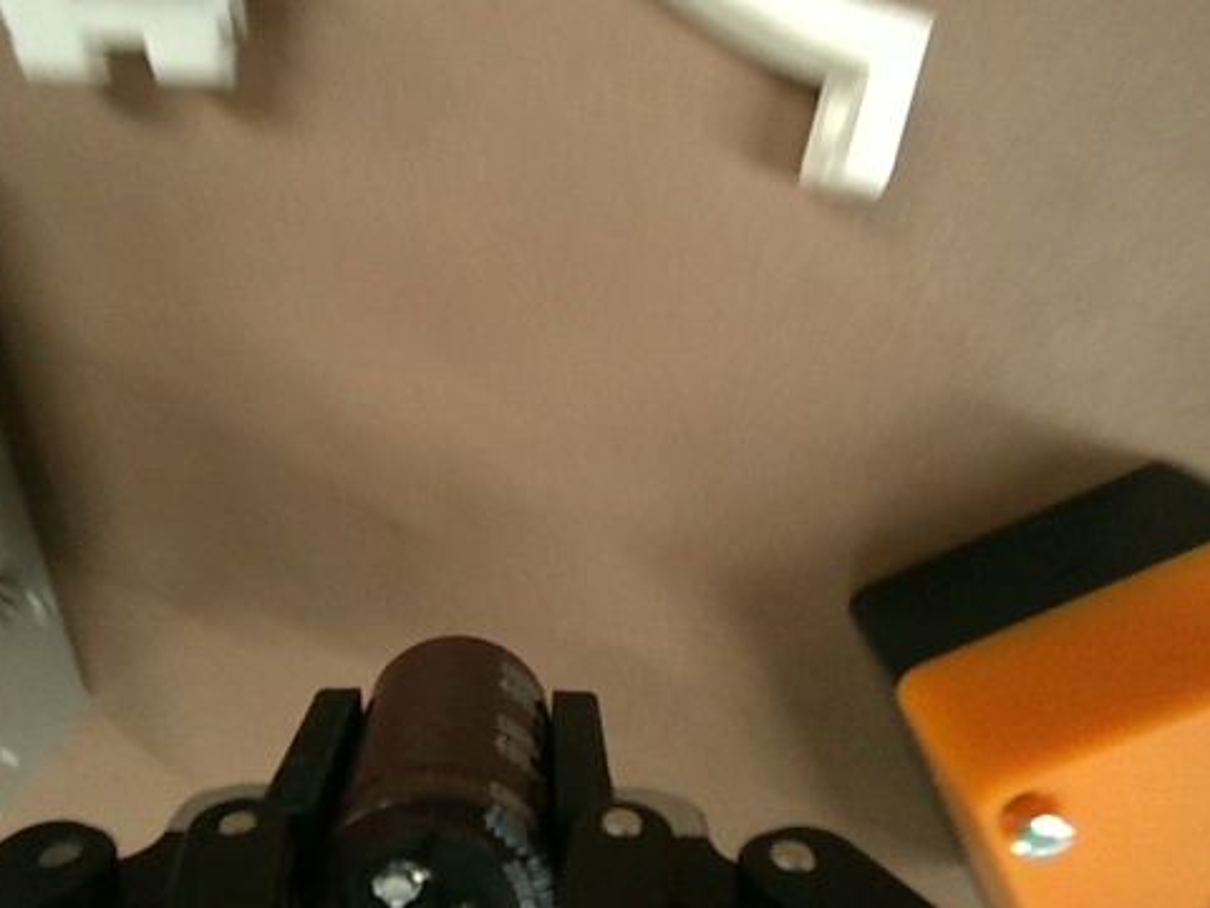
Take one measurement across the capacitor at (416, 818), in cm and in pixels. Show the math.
True size ≈ 2.7 cm
Opposite edges: (334, 818), (548, 818)
Size in pixels = 548 − 334 = 214 px
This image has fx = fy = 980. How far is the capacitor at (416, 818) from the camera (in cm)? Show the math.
Distance from the camera = focal length × true size / size in pixels = 980 × 2.7 / 214 = 12.4 cm
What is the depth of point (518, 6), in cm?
16.5
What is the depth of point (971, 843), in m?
0.164
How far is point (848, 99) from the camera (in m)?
0.149
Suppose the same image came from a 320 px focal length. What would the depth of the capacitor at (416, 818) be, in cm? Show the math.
Distance from the camera = focal length × true size / size in pixels = 320 × 2.7 / 214 = 4.0 cm
